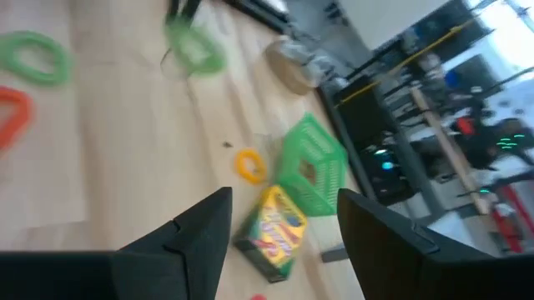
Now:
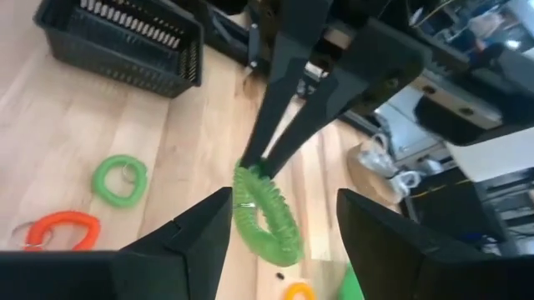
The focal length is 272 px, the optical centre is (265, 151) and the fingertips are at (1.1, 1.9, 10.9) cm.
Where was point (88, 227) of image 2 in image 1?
[18, 101]
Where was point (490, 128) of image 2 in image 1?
out of view
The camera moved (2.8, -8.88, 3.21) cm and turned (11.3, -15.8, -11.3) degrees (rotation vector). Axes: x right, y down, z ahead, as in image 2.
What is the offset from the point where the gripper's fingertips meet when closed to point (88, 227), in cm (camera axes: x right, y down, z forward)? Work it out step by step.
Match in image 1: (18, 101)
Lens distortion: small
Corrected for the turn = (18, 101) rotated by (-11.3, 15.8, 11.3) degrees = (140, 127)
Shift in y = 127 - 227 = -100 px
Pixels from centre = 127 - 151 = -24 px
Depth = (focal length * move down - pixels from centre * move ahead) / shift = (272 * (-8.88) - (-24) * 3.21) / (-100) = (-2415.36 - (-77.04)) / (-100) = -2338.32 / (-100) = 23.4 cm
Right of the camera ≈ -15.4 cm
Down from the camera ≈ 6.6 cm
From the fingertips = (right, down, depth) - fingertips = (-15.4, 6.6, 23.4) - (1.1, 1.9, 10.9) = (-16.5, 4.7, 12.5) cm
Between the fingers? no
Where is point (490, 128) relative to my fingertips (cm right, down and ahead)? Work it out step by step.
Match in image 1: out of view, so can't triangulate
Depth by eye ≈ 13.0 cm
Right of the camera = (x - centre x) * depth / focal length = (490 - 265) * 13.0 / 272 = 10.8 cm
Down from the camera = (y - centre y) * depth / focal length = (128 - 151) * 13.0 / 272 = -1.1 cm
From the fingertips = (right, down, depth) - fingertips = (10.8, -1.1, 13.0) - (1.1, 1.9, 10.9) = (9.7, -3.0, 2.1) cm
Between the fingers? no
